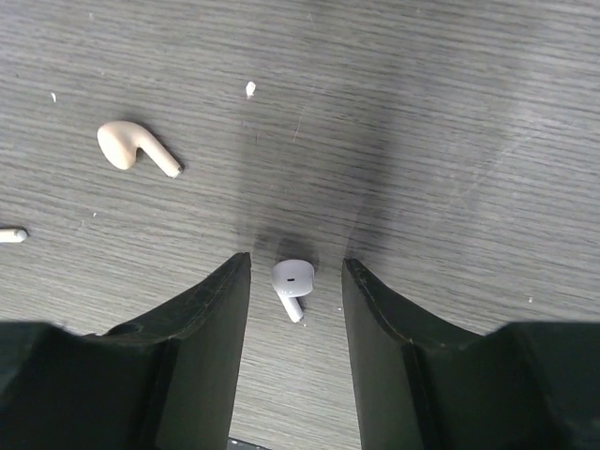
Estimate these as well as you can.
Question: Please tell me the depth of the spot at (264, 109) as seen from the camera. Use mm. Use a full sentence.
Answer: The range from the camera to the spot at (264, 109) is 131 mm.

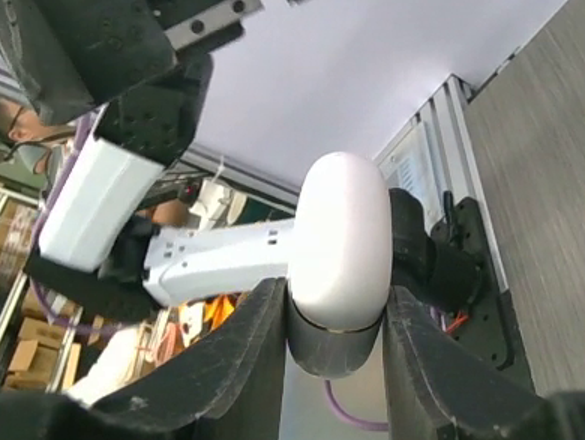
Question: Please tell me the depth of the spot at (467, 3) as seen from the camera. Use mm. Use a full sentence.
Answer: The range from the camera to the spot at (467, 3) is 678 mm.

